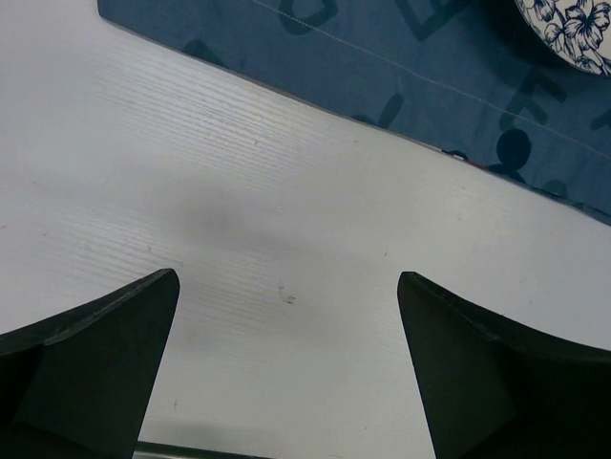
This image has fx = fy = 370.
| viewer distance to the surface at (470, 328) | 8.7 centimetres |
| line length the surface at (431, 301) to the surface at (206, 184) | 18.6 centimetres |
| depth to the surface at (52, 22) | 21.9 centimetres |
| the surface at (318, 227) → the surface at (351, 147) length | 6.4 centimetres |
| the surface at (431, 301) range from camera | 11.2 centimetres |
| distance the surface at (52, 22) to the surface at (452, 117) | 27.7 centimetres |
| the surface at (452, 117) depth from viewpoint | 29.0 centimetres |
